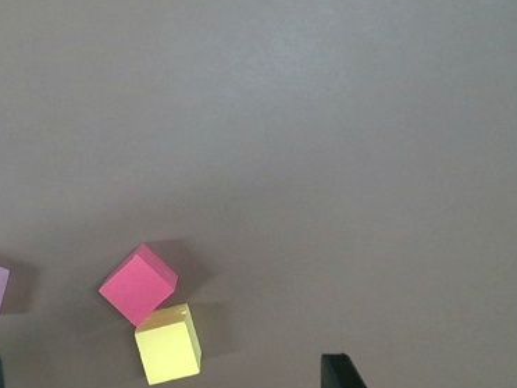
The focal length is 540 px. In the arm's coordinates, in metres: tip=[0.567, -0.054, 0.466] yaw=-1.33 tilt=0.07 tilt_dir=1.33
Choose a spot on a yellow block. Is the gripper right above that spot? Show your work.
Yellow block: pixel (168, 345)
Going straight down, the gripper lands at: (211, 183)
Error right in the picture ~ -0.046 m
Error up in the picture ~ -0.172 m
Picture right, in the arm's axes = (cos(yaw), sin(yaw)) = (cos(-1.33), sin(-1.33)) = (0.238, -0.971)
Picture up, in the arm's axes = (-sin(yaw), cos(yaw)) = (0.971, 0.238)
Move = error right * picture right + error up * picture up = -0.046 * (0.238, -0.971) + (-0.172) * (0.971, 0.238) = (-0.178, 0.004) m
Goal = tip + move = (0.567, -0.054) + (-0.178, 0.004) = (0.389, -0.050) m
Distance to move = sqrt((-0.178)**2 + 0.004**2) = 0.178 m
Lined up (within 0.02 m)? 0.178 >= 0.02, so no
